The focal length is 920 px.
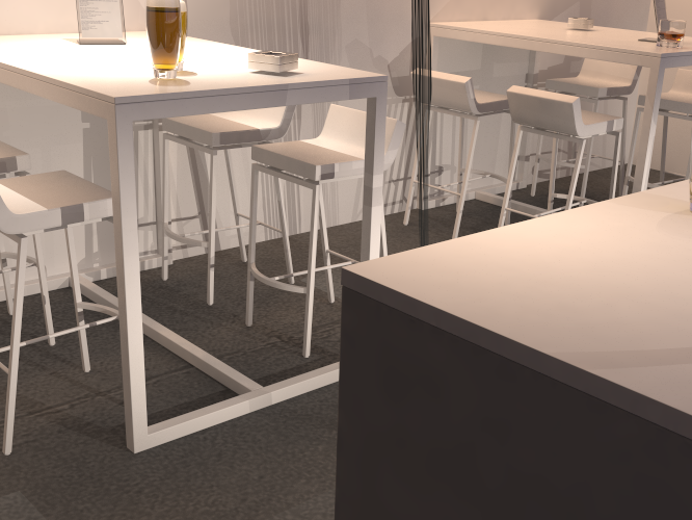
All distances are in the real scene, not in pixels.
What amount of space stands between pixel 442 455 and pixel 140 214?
3422mm

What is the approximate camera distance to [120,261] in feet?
8.72

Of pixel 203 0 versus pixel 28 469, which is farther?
pixel 203 0

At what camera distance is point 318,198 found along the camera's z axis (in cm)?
336

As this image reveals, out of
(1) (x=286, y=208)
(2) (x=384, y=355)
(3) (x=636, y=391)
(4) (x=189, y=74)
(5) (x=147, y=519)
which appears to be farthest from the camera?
(1) (x=286, y=208)

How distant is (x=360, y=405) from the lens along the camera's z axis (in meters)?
1.26

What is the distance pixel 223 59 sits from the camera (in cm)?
332

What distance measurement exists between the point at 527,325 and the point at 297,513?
1670mm

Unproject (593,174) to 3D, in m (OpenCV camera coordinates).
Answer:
(1.80, -0.62, 6.64)

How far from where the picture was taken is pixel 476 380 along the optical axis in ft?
3.55

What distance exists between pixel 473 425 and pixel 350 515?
0.32m

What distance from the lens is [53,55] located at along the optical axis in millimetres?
3235

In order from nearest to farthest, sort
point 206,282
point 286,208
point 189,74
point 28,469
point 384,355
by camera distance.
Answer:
point 384,355 → point 28,469 → point 189,74 → point 206,282 → point 286,208

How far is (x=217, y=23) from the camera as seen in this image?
14.3 ft

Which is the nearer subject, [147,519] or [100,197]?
[147,519]

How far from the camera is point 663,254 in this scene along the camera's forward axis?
1.34 m

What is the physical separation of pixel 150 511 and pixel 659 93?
3007 mm

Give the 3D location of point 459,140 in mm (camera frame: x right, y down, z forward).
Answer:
(666, -694, 5384)

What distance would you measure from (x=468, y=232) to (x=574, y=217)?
12.1 ft

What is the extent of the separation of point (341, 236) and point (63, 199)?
2.36 m

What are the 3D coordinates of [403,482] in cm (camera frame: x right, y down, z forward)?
(8, 30, 122)

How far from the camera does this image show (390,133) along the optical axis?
11.6 ft

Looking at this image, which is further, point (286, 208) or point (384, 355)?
point (286, 208)
